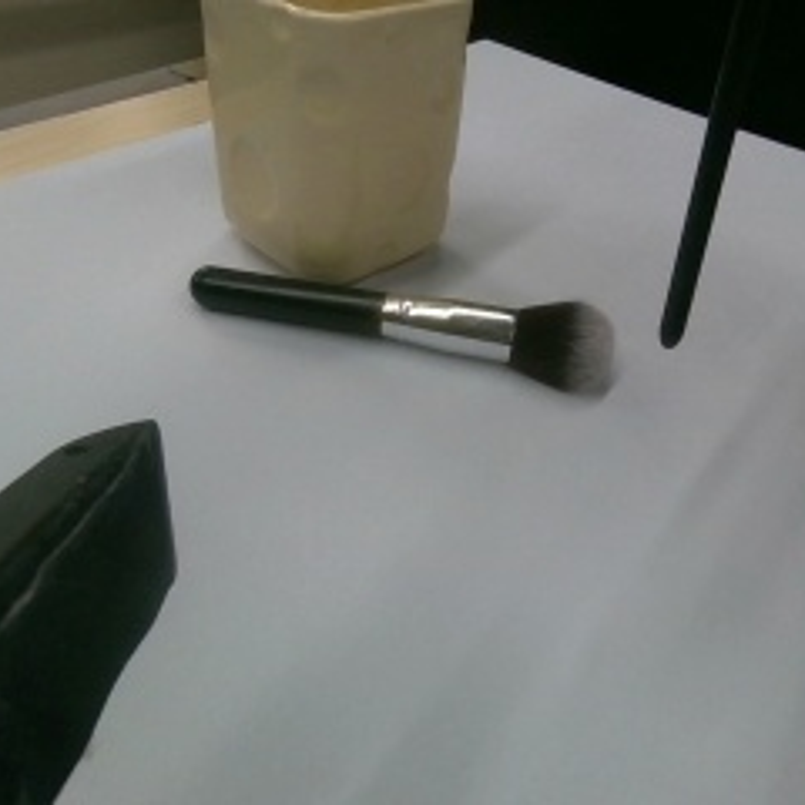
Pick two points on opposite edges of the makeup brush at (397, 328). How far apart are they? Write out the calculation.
Actual span ≈ 15.5 cm
Edge pixels: (214, 311), (611, 350)
Span in pixels = √((611 − 214)² + (350 − 311)²) = 399 px
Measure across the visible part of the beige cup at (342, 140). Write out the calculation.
Actual span ≈ 9.5 cm
Edge pixels: (216, 140), (454, 140)
Span in pixels = 454 − 216 = 238 px
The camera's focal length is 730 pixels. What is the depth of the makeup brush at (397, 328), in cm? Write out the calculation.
Depth = focal length × actual span / span in pixels = 730 × 15.5 / 399 = 28.4 cm
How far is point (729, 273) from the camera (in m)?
0.351
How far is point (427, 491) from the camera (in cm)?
23.3
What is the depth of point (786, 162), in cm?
45.2
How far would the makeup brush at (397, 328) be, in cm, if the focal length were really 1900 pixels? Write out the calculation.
Depth = focal length × actual span / span in pixels = 1900 × 15.5 / 399 = 73.8 cm
